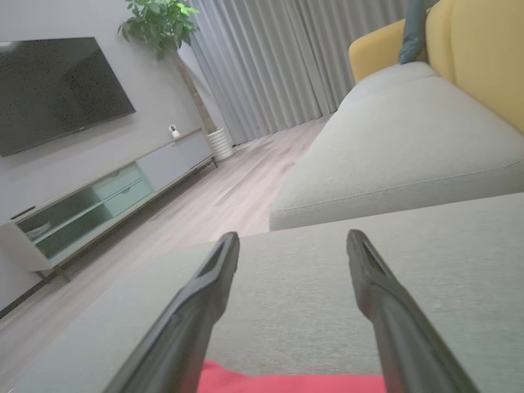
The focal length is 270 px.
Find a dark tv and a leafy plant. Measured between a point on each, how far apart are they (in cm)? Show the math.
Dark tv: at (33, 87), depth ≈ 192.2 cm
Leafy plant: at (157, 22), depth ≈ 278.0 cm
Gap in the image plane ≈ 121.4 cm
Depth gap = 278.0 − 192.2 = 85.8 cm
Distance = √(gap in the image plane² + depth gap²) = √(121.4² + 85.8²) = 148.7 cm
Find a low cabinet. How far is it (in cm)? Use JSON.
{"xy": [102, 202], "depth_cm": 204.5}
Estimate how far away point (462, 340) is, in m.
0.179
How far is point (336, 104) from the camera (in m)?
3.581
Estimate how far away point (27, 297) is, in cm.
180.5
